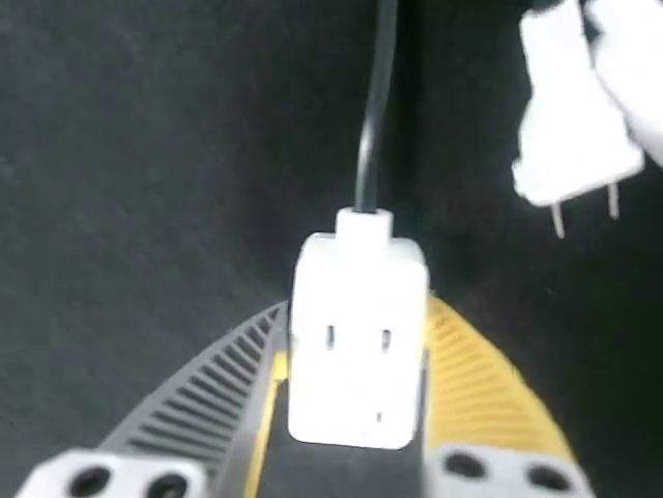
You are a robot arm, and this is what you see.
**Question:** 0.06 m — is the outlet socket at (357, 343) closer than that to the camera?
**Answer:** No.

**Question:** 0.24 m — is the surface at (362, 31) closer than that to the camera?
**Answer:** Yes.

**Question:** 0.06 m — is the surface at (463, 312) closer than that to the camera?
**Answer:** No.

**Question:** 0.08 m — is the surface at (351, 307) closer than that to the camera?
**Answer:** No.

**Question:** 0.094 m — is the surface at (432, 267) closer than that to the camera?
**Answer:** No.

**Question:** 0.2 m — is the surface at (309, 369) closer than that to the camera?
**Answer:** Yes.

